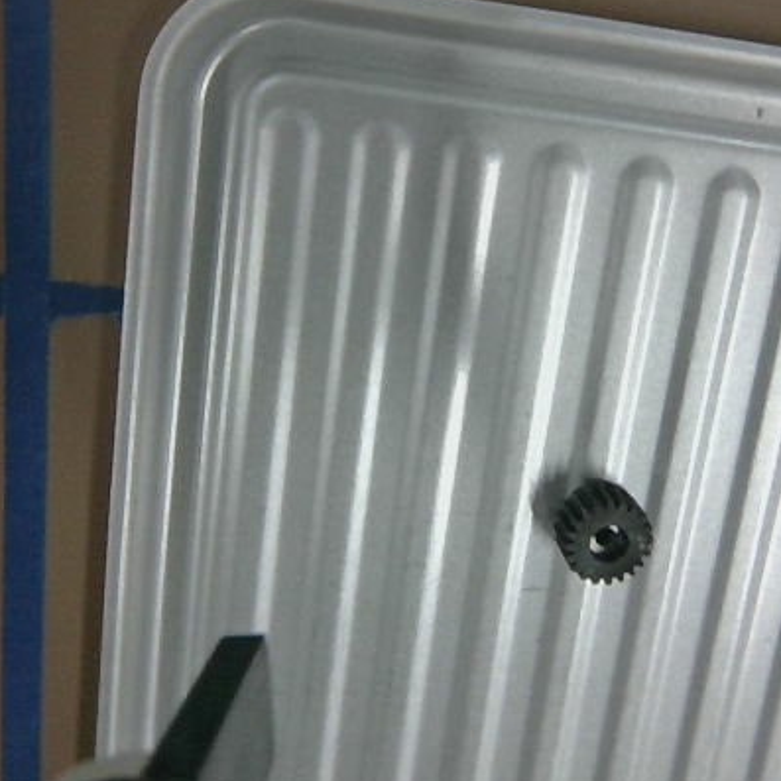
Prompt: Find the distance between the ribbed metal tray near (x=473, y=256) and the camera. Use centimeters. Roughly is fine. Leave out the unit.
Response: 21

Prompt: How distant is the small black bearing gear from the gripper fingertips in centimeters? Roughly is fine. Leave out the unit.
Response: 6

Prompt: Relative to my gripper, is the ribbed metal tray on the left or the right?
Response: left

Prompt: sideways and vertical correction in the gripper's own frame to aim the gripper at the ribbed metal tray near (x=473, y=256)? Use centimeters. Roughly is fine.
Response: left by 1, up by 7

